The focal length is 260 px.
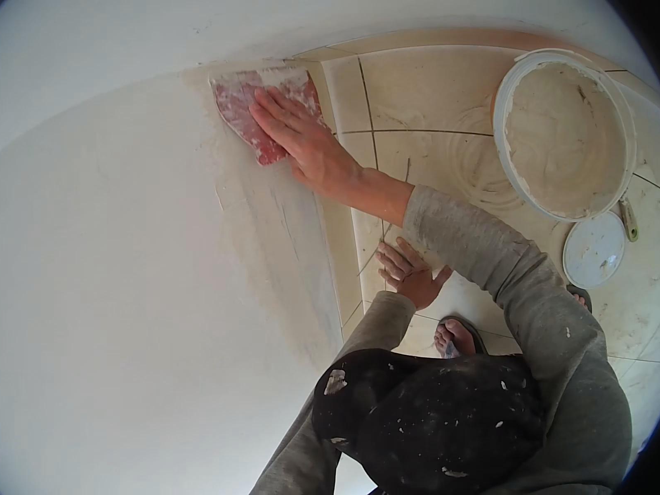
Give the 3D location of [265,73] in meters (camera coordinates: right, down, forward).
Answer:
(-0.078, -0.229, 0.268)

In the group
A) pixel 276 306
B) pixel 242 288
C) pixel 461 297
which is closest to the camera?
pixel 242 288

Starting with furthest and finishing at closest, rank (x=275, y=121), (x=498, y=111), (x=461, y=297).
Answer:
(x=461, y=297)
(x=275, y=121)
(x=498, y=111)

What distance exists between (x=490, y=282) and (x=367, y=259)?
0.319 meters

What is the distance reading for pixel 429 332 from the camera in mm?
558

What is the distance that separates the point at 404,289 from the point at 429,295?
0.171 feet

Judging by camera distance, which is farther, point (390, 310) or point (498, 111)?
point (390, 310)

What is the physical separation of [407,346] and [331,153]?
554 mm

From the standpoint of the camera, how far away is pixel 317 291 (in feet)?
1.517

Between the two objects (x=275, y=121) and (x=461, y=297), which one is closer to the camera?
(x=275, y=121)

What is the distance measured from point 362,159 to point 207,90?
28.8 centimetres

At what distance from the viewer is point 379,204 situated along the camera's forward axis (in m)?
0.294

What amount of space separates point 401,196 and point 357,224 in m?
0.241

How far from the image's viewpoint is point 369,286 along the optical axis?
0.590m

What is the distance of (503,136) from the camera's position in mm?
168

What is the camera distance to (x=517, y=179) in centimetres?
17.9

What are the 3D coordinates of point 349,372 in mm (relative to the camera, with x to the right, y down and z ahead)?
(23, 127, 237)

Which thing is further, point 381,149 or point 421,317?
point 421,317

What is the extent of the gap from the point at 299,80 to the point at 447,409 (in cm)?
41.3

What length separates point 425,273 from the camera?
0.466 meters

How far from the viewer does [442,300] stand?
0.503 meters

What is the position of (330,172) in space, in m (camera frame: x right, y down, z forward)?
(0.001, -0.088, 0.290)

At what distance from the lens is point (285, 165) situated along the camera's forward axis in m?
0.337
